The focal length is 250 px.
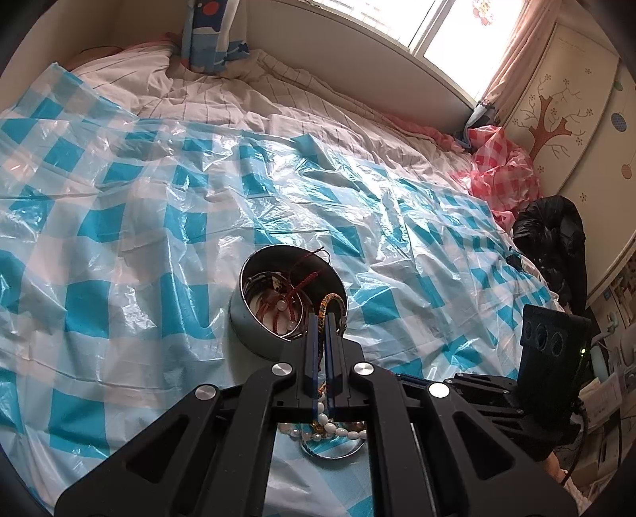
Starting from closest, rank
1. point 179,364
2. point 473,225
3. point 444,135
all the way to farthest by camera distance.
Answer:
point 179,364, point 473,225, point 444,135

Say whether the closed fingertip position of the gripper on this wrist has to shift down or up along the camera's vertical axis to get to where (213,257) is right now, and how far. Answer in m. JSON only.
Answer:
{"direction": "up", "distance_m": 0.037}

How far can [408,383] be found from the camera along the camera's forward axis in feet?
0.247

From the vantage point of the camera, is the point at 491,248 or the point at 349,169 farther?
the point at 491,248

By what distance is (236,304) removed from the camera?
0.184 m

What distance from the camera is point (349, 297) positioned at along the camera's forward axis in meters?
0.280

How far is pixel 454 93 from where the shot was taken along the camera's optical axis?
0.995 meters

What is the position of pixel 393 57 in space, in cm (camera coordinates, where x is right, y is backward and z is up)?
(36.1, -81.0, 94.5)

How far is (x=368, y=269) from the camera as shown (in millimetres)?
335

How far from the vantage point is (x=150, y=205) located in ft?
0.723

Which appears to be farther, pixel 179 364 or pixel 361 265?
pixel 361 265

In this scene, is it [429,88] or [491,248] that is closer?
[491,248]

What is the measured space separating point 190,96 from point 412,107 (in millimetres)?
1069

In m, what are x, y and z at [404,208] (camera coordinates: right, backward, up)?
(0.192, -0.503, 0.112)

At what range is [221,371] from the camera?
15.3 cm

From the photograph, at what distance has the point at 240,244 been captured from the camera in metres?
0.255

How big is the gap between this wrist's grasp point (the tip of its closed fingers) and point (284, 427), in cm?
9.8

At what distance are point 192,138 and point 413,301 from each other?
1.492 ft

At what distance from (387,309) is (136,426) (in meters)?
0.285

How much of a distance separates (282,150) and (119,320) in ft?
1.398

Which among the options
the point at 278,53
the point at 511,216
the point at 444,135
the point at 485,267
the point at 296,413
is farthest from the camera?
the point at 444,135

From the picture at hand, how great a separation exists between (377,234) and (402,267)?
0.080 metres

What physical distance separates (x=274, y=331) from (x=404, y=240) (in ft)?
0.895

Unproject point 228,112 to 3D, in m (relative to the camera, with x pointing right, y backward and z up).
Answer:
(-0.209, -0.484, 0.354)

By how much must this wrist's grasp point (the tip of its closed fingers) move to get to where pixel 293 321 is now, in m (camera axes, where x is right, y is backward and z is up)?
(-0.020, -0.085, -0.021)

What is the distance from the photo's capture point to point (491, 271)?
0.469 m

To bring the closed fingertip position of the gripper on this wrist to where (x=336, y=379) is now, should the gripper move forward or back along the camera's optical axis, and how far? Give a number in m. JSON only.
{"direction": "back", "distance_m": 0.054}
